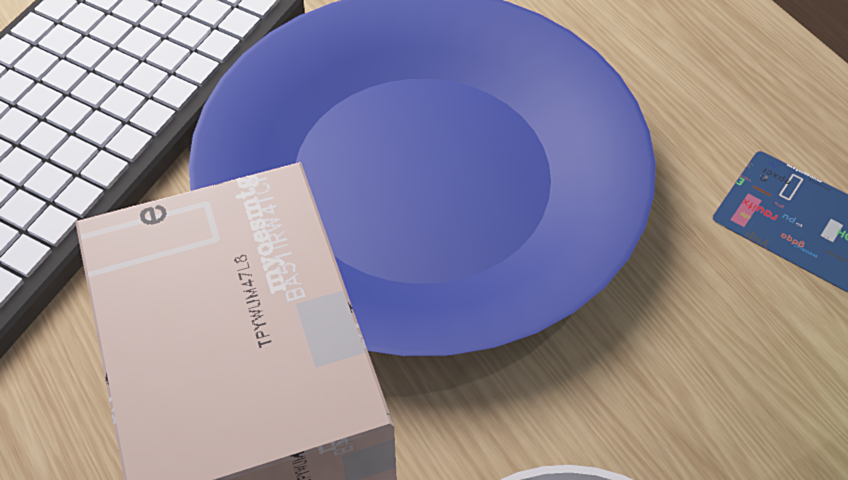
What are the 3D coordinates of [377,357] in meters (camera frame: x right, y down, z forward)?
(-0.021, 0.053, 0.455)

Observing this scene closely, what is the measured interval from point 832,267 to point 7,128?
40.8 cm

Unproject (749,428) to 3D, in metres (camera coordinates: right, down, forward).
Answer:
(0.140, 0.081, 0.436)

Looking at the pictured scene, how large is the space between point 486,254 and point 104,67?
22.4 centimetres

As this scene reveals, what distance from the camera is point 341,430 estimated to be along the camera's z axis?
243mm

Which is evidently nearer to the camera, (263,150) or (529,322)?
(529,322)

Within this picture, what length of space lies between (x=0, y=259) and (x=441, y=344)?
8.12 inches

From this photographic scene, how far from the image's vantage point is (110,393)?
248 millimetres

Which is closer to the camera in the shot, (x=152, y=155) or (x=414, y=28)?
(x=152, y=155)

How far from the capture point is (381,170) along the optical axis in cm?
50.8

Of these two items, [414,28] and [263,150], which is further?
[414,28]

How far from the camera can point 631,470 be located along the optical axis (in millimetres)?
426

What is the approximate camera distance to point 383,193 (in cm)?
50.0

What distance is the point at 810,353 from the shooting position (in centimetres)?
45.7

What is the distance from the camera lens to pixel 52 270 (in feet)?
1.519

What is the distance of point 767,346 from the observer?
1.504 ft

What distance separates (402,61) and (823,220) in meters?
0.230
